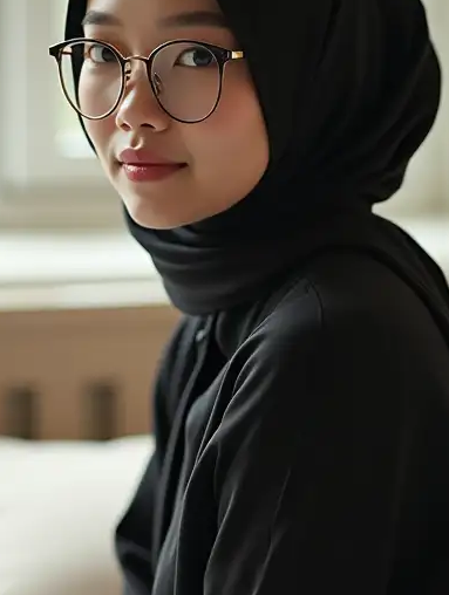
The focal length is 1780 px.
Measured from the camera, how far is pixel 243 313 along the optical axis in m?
1.22

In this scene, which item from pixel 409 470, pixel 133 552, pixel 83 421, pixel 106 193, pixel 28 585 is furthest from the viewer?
pixel 106 193

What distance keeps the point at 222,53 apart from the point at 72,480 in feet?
2.81

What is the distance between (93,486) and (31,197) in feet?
2.49

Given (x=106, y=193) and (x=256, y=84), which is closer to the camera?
(x=256, y=84)

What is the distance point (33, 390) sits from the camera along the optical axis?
2.11m

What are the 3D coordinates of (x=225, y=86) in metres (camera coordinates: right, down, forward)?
(0.00, -0.13, 1.16)

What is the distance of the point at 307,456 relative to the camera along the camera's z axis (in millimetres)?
1051

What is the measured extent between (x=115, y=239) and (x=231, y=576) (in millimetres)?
1514

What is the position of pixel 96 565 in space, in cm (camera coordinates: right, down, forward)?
(-13, 28, 183)

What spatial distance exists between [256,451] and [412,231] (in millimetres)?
1621

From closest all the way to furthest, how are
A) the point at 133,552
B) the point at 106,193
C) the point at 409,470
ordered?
the point at 409,470 → the point at 133,552 → the point at 106,193

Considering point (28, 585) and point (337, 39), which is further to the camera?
point (28, 585)

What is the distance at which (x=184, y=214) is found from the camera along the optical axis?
1.19 meters

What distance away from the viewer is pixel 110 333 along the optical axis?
83.9 inches

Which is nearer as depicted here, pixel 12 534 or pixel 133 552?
pixel 133 552

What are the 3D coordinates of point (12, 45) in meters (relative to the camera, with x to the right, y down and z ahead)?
(-0.29, -0.35, 2.50)

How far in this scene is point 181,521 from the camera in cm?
114

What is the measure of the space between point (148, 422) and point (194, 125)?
3.44 feet

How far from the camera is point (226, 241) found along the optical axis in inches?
47.6

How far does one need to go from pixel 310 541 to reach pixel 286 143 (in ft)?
0.92

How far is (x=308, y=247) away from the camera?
3.82 feet

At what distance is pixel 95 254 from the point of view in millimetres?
2386
